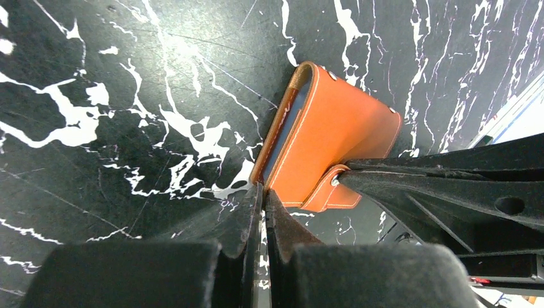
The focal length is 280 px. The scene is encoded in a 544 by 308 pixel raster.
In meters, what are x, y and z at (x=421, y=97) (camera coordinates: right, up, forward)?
(0.132, 0.051, 0.235)

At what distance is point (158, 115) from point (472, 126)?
39.6 centimetres

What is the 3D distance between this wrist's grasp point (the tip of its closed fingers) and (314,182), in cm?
3.4

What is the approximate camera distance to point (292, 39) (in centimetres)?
13.1

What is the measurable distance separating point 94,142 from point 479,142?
490 millimetres

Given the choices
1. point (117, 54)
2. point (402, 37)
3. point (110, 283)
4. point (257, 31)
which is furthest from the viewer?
point (402, 37)

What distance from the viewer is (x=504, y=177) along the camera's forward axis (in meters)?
0.127

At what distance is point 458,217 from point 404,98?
10.6 centimetres

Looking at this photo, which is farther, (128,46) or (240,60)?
(240,60)

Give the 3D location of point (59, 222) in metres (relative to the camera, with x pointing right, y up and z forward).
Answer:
(-0.080, -0.025, 0.106)

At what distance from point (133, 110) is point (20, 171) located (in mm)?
41

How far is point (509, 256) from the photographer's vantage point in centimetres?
13.5

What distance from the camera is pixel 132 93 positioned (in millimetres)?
101

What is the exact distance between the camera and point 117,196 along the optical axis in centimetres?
11.5

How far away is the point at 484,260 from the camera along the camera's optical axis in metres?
0.145

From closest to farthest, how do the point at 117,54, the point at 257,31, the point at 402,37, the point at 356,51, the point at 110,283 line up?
the point at 110,283 < the point at 117,54 < the point at 257,31 < the point at 356,51 < the point at 402,37

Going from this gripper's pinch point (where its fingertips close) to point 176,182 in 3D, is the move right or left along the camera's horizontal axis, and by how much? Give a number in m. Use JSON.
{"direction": "left", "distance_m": 0.040}

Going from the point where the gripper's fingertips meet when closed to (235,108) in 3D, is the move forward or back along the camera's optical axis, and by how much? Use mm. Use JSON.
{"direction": "back", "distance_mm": 20}

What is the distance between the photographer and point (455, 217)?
0.149 meters

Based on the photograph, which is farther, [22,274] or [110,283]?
[22,274]

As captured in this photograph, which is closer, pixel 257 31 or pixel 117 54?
pixel 117 54

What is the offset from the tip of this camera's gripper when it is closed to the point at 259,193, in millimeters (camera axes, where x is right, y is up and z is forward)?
(-1, 1, -21)

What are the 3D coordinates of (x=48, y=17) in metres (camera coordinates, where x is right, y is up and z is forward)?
(-0.063, 0.040, 0.078)

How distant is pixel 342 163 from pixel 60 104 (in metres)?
0.143

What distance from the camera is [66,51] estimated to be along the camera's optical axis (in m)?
0.084

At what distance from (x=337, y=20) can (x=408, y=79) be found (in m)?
0.099

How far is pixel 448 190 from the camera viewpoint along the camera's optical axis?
13.3cm
